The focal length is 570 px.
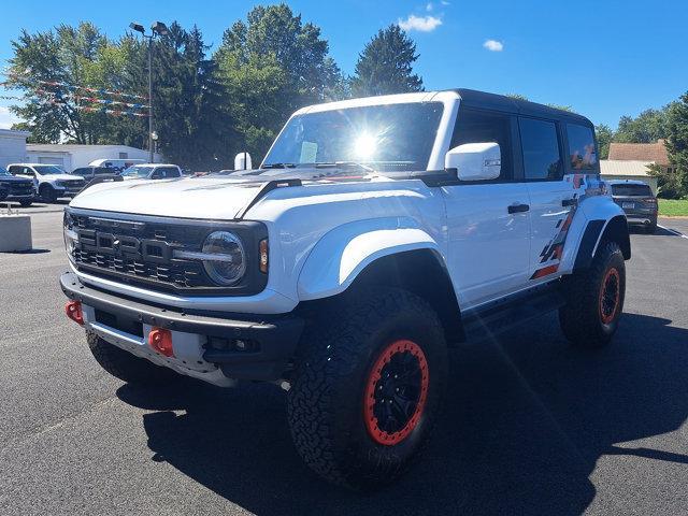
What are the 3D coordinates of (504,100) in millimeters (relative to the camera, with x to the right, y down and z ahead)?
(1216, -1191, 4348)

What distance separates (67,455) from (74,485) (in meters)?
0.36

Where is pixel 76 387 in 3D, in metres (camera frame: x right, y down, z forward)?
(-1.92, 0.93, 4.13)

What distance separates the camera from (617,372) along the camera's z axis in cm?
467

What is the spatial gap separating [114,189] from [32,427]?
1.52 m

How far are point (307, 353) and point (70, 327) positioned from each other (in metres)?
3.92

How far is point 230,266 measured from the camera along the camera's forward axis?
8.54 ft

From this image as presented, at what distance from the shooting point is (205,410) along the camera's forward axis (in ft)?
12.6

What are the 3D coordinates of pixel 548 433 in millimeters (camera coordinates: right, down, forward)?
(1253, 1075, 3516)

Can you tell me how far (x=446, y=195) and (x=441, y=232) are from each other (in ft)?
0.83

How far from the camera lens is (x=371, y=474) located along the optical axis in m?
2.76

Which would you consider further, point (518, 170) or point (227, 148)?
point (227, 148)

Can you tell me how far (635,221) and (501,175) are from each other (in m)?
15.2

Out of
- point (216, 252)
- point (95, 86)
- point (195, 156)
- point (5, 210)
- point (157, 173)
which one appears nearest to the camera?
point (216, 252)

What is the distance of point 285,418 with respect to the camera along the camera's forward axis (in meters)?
3.73

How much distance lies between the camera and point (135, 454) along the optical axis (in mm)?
3215

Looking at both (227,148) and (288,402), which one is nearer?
(288,402)

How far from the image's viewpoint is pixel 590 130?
5777mm

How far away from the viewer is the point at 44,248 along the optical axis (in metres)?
11.3

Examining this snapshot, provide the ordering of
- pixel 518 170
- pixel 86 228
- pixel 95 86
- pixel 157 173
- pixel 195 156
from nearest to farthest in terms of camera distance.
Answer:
pixel 86 228 → pixel 518 170 → pixel 157 173 → pixel 195 156 → pixel 95 86

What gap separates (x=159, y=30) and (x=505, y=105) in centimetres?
2710

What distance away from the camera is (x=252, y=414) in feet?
12.4

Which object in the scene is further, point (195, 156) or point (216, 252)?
point (195, 156)
